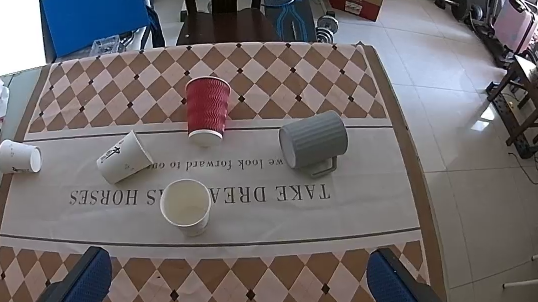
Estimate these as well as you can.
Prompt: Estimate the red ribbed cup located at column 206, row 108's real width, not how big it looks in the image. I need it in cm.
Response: 8 centimetres.

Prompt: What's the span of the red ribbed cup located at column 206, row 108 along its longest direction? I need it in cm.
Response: 13 centimetres.

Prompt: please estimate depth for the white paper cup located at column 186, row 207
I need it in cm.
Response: 49 centimetres.

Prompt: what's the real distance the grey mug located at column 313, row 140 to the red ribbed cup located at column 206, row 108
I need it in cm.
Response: 19 centimetres.

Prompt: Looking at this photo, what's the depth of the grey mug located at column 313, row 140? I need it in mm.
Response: 505 millimetres.

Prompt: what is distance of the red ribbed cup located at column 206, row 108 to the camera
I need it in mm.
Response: 545 millimetres.

